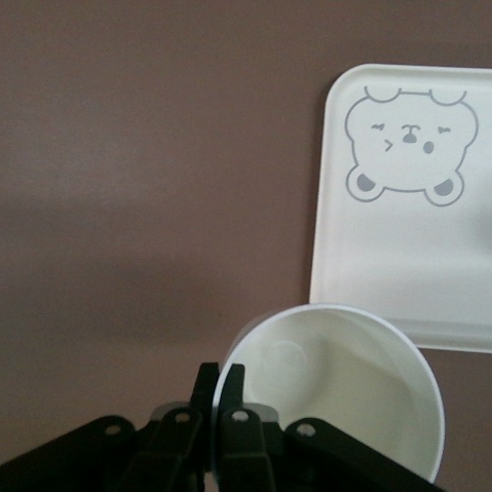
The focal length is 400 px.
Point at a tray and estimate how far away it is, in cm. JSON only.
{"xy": [444, 220], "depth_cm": 32.2}
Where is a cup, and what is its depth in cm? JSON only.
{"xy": [330, 363], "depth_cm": 20.5}
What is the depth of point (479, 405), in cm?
34.3
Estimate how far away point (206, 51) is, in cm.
32.0
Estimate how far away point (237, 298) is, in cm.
34.6
